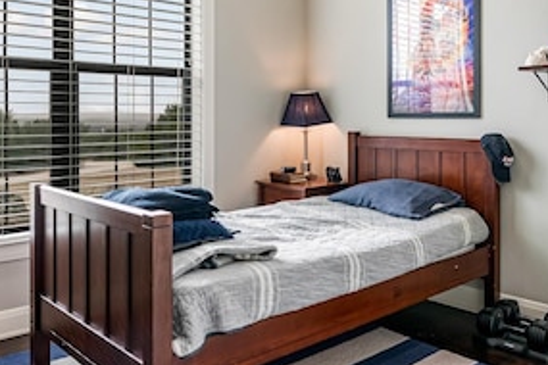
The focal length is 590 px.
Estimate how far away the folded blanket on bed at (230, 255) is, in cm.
207.8
